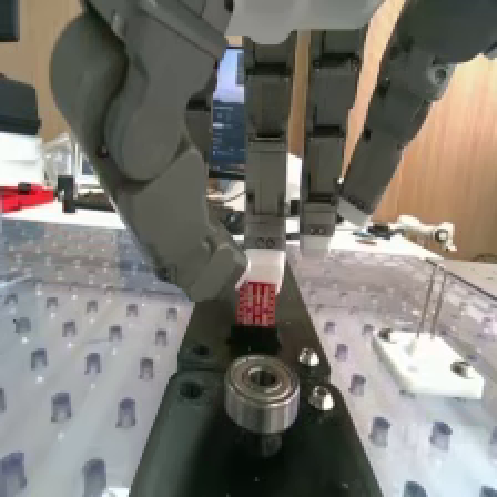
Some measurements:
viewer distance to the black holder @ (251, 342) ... 15 cm.
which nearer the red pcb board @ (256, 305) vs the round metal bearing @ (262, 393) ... The round metal bearing.
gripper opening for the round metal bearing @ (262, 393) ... 2 cm.
